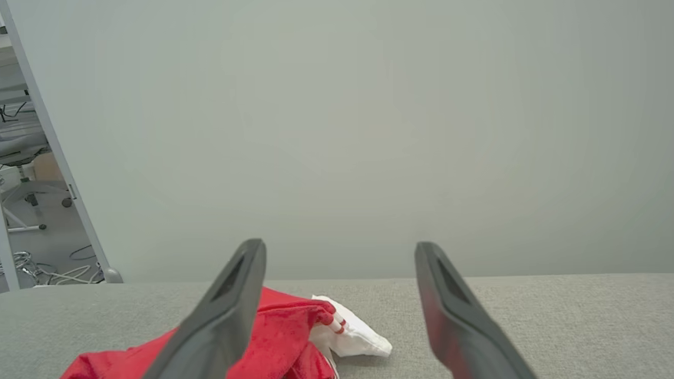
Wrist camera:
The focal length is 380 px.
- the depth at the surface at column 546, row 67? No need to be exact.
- 518 millimetres
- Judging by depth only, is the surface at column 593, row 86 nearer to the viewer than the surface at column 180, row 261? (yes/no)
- yes
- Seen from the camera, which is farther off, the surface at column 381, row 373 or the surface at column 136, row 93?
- the surface at column 136, row 93
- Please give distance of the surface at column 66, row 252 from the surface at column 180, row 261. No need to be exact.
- 1302 millimetres
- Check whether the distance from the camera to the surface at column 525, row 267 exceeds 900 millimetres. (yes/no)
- no
